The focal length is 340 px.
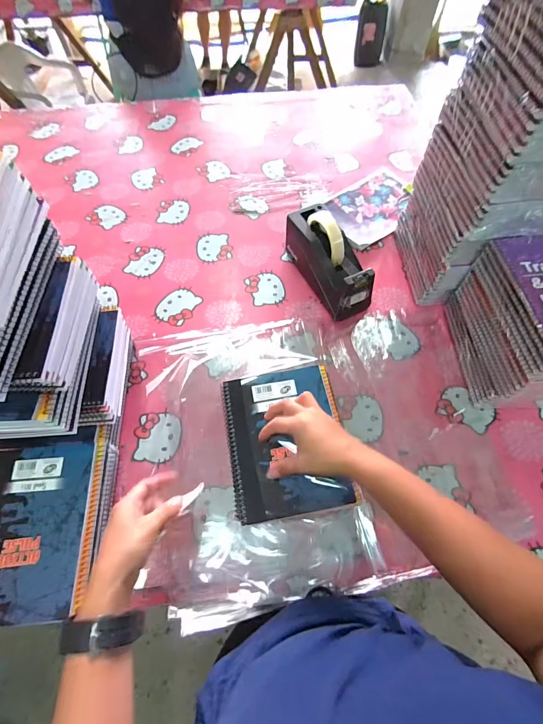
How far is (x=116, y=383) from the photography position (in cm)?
47.8

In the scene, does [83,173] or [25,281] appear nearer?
[25,281]

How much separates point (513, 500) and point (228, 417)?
0.414 m

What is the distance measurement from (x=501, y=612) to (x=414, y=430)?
0.860 feet

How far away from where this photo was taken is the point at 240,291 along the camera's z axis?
0.648m

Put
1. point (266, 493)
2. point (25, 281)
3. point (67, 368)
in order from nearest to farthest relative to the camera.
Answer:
1. point (25, 281)
2. point (67, 368)
3. point (266, 493)

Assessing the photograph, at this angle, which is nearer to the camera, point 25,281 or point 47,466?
point 25,281

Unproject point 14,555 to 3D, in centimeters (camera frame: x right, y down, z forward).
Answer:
(-30.9, 23.2, 40.2)

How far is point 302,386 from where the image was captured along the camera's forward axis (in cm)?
49.6

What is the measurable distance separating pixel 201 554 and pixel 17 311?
0.365 meters

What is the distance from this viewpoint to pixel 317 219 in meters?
0.574

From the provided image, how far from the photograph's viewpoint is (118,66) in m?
1.327

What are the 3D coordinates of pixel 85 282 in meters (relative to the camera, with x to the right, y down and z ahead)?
(-0.228, -0.098, 0.411)

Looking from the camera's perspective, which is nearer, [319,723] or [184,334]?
[319,723]

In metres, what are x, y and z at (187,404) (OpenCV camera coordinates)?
(-0.136, 0.069, 0.539)

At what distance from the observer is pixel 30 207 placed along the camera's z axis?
32.4 cm

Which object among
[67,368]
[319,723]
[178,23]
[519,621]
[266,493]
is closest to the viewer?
[319,723]

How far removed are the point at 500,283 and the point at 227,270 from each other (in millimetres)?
462

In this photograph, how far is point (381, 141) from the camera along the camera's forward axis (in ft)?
2.882

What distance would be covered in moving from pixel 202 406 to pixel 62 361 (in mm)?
222

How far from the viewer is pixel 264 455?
17.74 inches

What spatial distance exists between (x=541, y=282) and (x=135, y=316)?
63.4cm

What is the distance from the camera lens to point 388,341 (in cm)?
59.3
